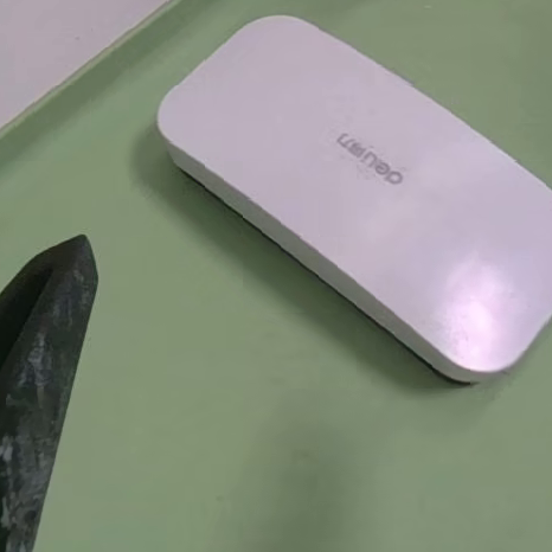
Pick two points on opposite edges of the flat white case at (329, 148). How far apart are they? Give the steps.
True size ~ 12.9 cm
Edges: (211, 55), (548, 322)
Size in pixels = sqrt((548 - 211)**2 + (322 - 55)**2) = 430 px
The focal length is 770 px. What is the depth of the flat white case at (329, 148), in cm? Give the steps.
Depth = focal length * true size / size in pixels = 770 * 12.9 / 430 = 23.1 cm
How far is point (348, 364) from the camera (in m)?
0.226
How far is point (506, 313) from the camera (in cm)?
20.5
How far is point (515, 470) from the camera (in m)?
0.215
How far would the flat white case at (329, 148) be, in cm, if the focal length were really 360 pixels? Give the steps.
Depth = focal length * true size / size in pixels = 360 * 12.9 / 430 = 10.8 cm
